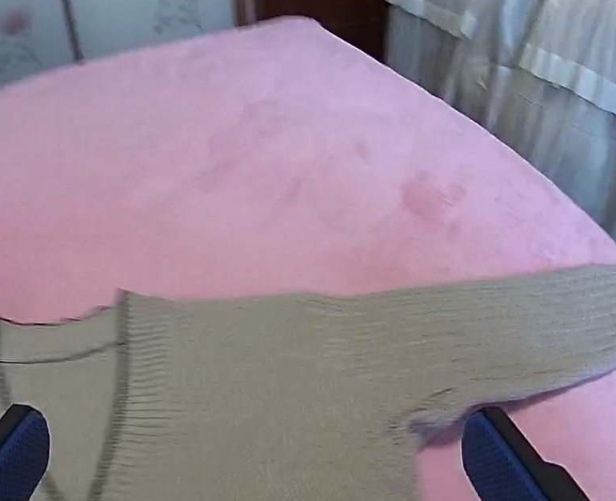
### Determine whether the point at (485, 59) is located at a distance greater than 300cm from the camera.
Nope

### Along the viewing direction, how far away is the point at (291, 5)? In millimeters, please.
2597mm

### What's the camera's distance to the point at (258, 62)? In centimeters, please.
112.0cm

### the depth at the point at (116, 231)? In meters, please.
0.615m

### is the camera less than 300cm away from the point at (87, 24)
Yep

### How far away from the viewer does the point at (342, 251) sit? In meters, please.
0.566m

